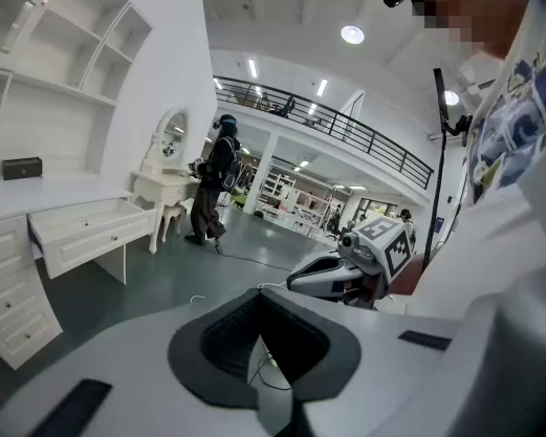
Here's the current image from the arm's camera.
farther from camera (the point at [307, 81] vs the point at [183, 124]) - the point at [307, 81]
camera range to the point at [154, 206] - 1.19 meters
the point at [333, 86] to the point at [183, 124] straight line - 4.48 meters
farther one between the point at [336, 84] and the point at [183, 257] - the point at [336, 84]
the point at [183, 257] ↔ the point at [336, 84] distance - 5.48 meters
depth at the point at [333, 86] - 3.65 meters
